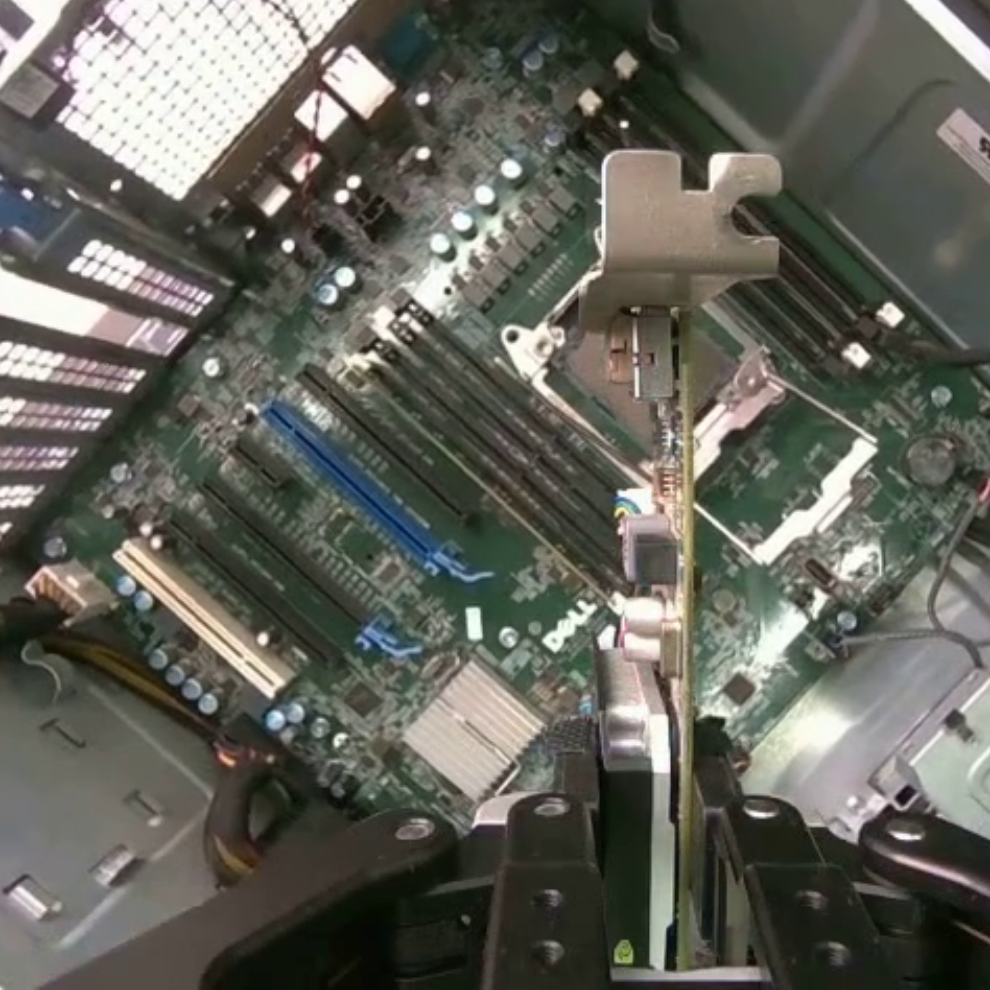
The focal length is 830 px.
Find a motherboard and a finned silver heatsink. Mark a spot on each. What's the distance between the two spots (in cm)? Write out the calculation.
Motherboard: at (347, 529), depth ≈ 34.1 cm
Finned silver heatsink: at (477, 727), depth ≈ 33.6 cm
Gap in the image plane ≈ 9.8 cm
Depth gap = 34.1 - 33.6 = 0.5 cm
Straight-line distance = sqrt(gap in the image plane^2 + depth gap^2) = sqrt(9.8^2 + 0.5^2) = 9.8 cm
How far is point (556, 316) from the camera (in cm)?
33.4
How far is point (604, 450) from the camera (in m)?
0.338
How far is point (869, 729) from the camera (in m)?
0.361
